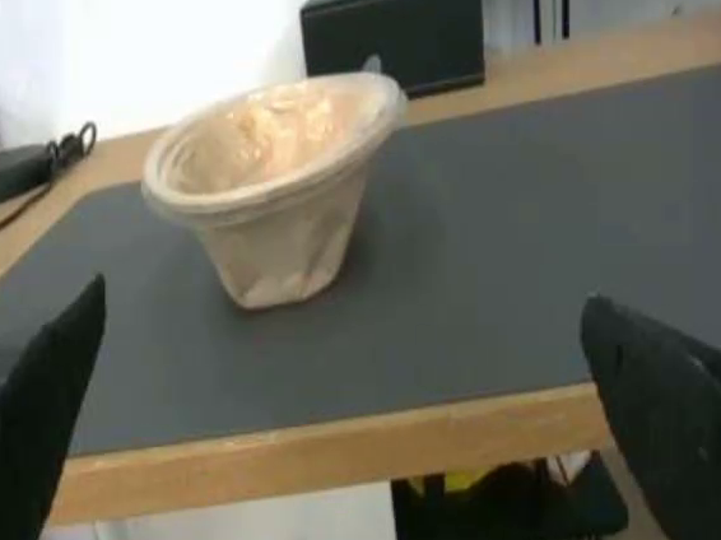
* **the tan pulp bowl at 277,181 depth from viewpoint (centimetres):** 28.5
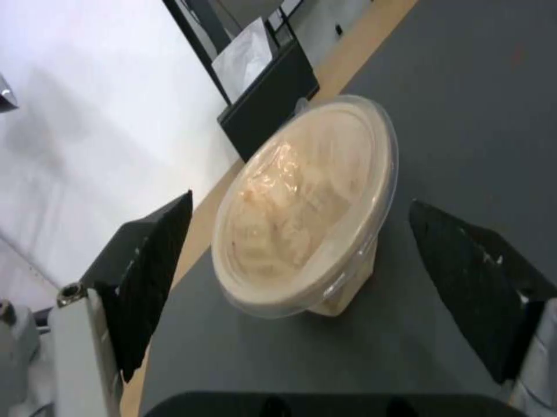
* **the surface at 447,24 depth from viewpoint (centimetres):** 35.9
